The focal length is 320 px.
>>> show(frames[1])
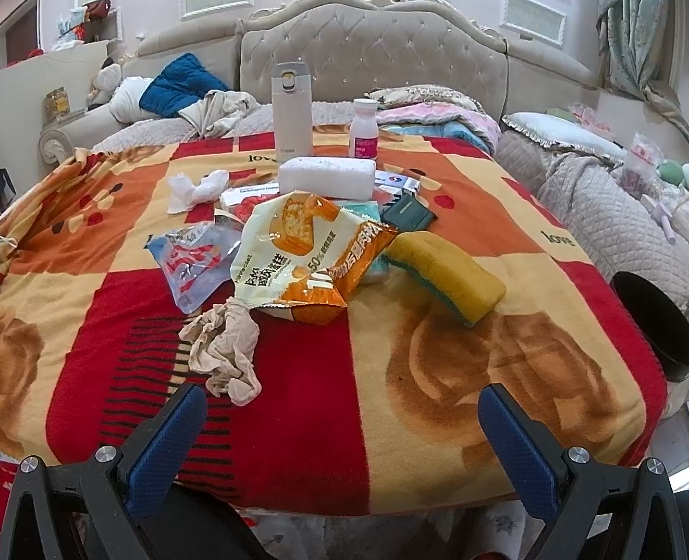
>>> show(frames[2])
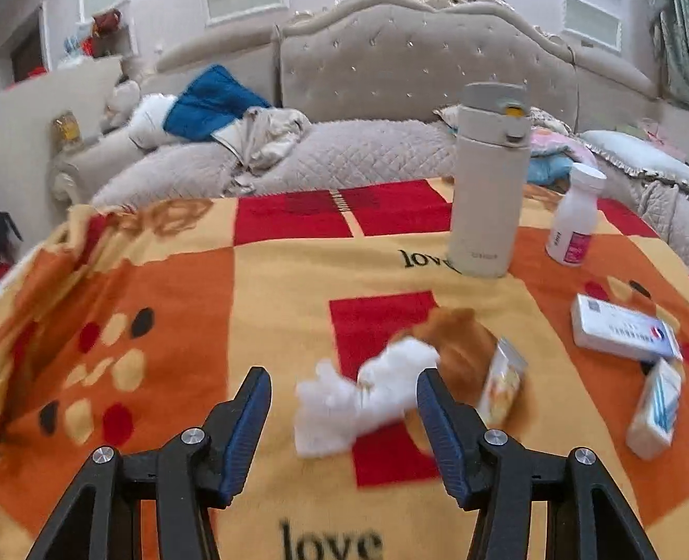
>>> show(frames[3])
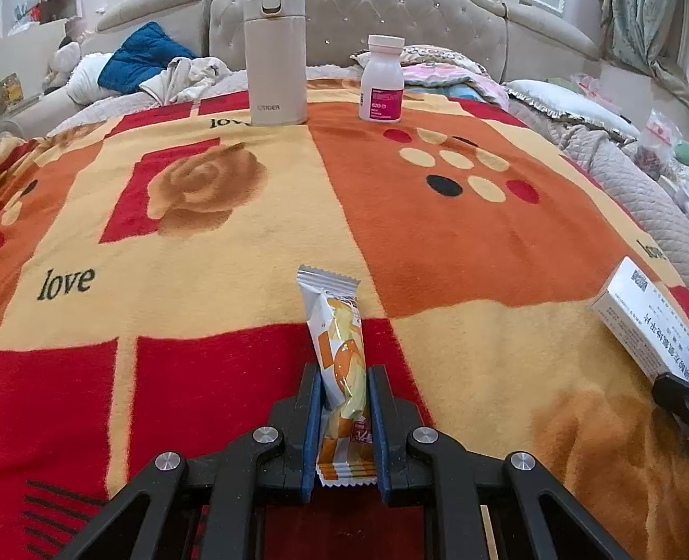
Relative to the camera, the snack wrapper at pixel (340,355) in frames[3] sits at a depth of 11.1 centimetres.
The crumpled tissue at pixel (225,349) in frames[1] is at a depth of 18.8 centimetres.
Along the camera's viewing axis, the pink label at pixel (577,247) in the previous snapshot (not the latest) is 27.0 centimetres out.
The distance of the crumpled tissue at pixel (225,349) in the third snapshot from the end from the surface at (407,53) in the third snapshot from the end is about 170.2 centimetres.
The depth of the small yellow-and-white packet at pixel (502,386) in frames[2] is 17.0 centimetres.
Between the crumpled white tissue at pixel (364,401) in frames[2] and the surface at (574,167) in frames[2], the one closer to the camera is the crumpled white tissue at pixel (364,401) in frames[2].
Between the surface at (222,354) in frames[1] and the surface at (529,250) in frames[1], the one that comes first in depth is the surface at (222,354) in frames[1].
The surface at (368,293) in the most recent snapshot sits 15.7 centimetres from the camera.
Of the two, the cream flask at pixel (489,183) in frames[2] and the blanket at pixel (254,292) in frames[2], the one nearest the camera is the cream flask.
